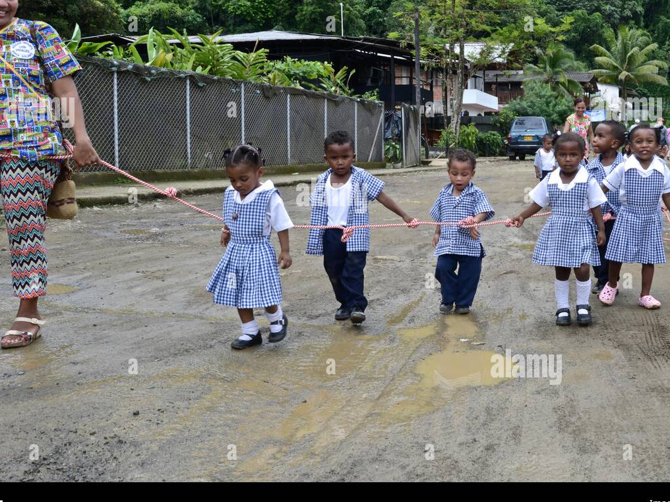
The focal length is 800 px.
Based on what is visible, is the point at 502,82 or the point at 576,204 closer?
the point at 576,204

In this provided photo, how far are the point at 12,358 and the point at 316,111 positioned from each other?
1701 centimetres

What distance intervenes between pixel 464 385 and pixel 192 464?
1560 millimetres

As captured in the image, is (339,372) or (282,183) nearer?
(339,372)

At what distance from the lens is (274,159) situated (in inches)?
747

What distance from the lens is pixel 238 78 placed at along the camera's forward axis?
717 inches

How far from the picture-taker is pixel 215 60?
18.0 m

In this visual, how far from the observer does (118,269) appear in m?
7.20

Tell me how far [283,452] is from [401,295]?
3.33 metres

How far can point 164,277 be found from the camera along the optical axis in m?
6.88

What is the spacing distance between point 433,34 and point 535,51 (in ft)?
37.2

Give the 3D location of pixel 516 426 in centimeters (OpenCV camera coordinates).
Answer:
(78, 75, 344)

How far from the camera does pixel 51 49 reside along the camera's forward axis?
4.47m

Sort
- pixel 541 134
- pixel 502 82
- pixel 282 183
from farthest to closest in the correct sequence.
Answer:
1. pixel 502 82
2. pixel 541 134
3. pixel 282 183

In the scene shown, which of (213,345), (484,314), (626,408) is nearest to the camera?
(626,408)

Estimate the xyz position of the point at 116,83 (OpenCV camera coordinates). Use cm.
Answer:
(-370, -283, 1342)

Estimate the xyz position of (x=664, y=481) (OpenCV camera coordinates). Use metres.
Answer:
(1.17, 0.82, 2.87)

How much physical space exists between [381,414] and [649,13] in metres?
74.4

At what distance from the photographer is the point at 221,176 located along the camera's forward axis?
16653mm

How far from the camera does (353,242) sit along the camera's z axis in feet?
17.9

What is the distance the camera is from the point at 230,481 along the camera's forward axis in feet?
9.43

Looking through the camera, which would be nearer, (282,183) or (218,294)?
(218,294)

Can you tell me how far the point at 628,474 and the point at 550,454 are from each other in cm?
30
